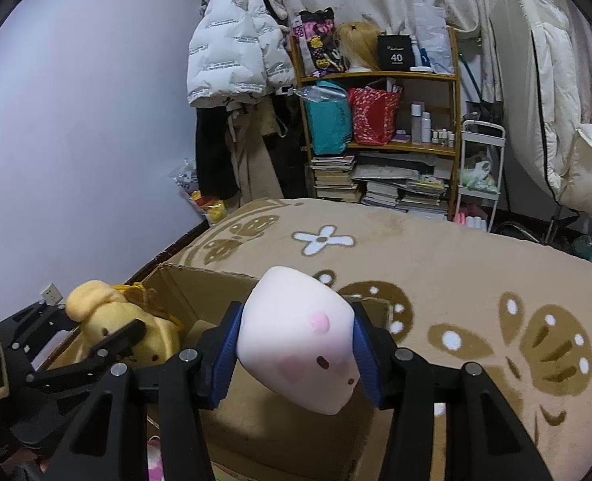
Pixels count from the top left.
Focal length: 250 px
Query: What's the depth of pixel x=404, y=216 in this frame (inches)?
Result: 18.4
Query: Has pixel x=366, y=248 got more than 20 in of space between it and the camera?
Result: No.
Query: How far does the camera sit from pixel x=129, y=252 (inches)?
Result: 39.9
Query: For this image, is the camera closer to pixel x=266, y=144 or not, when compared with pixel x=188, y=73?
Result: No.
Query: How far away does pixel x=164, y=348 sit from the point where this was shot (inches)?
Result: 6.7
Query: What's the distance between pixel x=266, y=144 and pixel x=139, y=116 (inches)?
Result: 25.8
Query: What's the depth of pixel x=139, y=116 in this frame (inches)?
Result: 34.9
